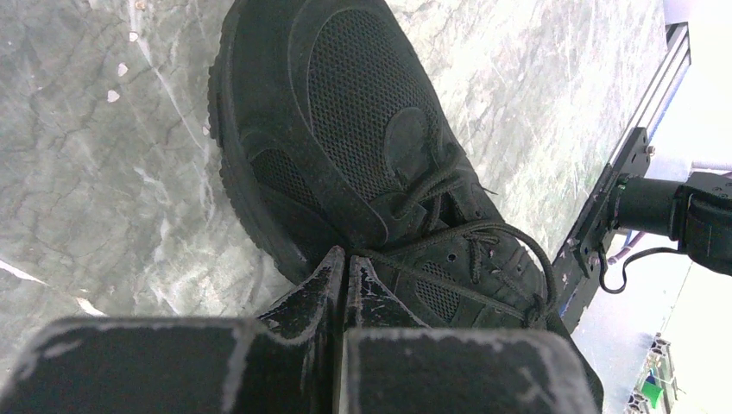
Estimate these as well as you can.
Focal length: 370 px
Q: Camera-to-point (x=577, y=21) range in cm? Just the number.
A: 34.0
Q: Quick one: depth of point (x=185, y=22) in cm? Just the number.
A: 15.1
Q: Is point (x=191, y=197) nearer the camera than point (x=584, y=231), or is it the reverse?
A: point (x=191, y=197)
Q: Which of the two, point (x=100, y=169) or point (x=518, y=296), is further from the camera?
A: point (x=518, y=296)
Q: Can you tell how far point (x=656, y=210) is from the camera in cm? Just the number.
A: 40.3
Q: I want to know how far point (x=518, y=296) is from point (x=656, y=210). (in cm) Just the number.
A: 34.5
